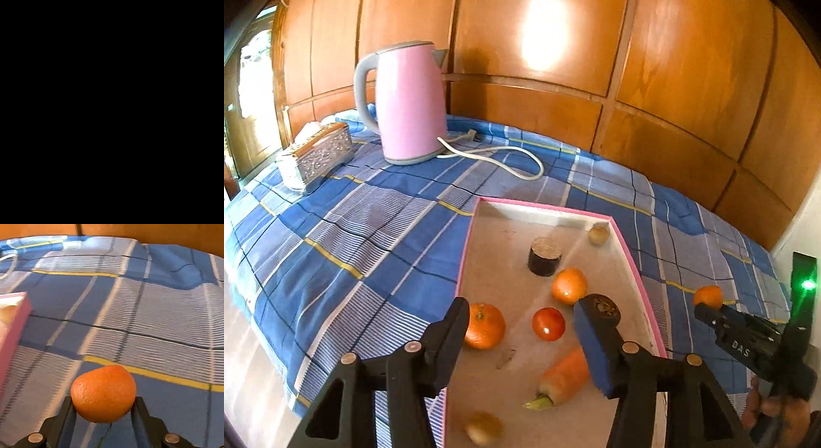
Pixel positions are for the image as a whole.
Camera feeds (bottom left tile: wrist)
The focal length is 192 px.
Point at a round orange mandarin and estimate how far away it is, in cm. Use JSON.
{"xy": [103, 393], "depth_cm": 10.6}
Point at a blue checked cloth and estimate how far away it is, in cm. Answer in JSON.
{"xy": [169, 326], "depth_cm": 20.7}
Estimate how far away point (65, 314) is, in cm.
23.4
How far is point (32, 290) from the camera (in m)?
0.28
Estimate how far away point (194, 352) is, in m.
0.18
